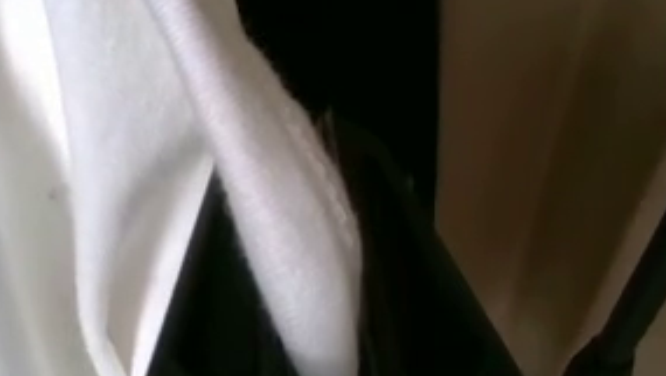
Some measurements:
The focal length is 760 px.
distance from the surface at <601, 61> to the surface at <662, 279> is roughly 27 cm
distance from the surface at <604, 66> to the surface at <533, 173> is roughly 16 cm
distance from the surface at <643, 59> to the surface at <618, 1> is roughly 5 cm
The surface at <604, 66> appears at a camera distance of 60 cm.
